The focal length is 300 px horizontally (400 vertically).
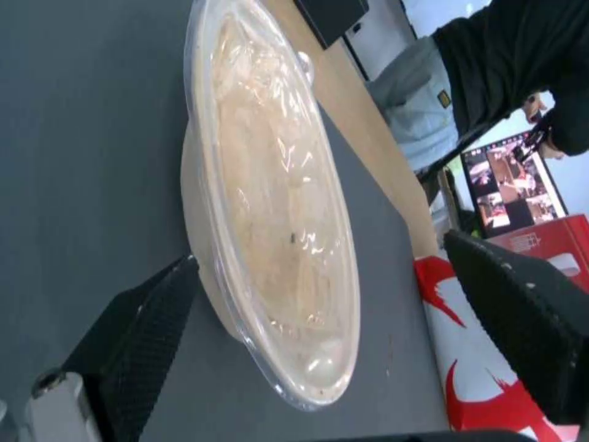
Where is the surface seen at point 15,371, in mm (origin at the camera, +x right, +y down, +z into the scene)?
(-108, 43, 115)

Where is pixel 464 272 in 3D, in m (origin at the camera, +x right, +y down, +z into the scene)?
(0.062, 0.013, 0.107)

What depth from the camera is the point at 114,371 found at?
0.068 m

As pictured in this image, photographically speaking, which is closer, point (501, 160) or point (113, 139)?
point (113, 139)

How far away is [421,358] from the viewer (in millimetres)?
503

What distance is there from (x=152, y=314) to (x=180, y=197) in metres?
0.126

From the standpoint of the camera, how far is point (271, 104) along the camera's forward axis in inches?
9.21

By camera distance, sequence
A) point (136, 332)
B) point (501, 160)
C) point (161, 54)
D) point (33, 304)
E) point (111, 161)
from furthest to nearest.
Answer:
point (501, 160), point (161, 54), point (111, 161), point (33, 304), point (136, 332)

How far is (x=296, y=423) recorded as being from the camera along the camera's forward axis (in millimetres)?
227

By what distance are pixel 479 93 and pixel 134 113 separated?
4.026 feet

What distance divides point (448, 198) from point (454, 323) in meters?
1.339

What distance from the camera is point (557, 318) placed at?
0.071 meters

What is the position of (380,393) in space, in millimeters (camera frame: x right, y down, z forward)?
(103, 151, 351)

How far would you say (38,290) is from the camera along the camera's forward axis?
0.127 meters

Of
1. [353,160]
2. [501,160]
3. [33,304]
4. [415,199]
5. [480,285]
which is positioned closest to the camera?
[480,285]

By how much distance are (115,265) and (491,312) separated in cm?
16.7

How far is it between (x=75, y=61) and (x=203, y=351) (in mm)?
145

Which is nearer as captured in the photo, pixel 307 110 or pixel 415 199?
pixel 307 110

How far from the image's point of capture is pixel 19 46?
0.147m

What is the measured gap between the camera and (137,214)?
17.2 cm

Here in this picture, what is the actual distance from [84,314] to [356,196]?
38.7 cm

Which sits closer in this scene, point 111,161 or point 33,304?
point 33,304

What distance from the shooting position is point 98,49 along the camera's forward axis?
0.181m
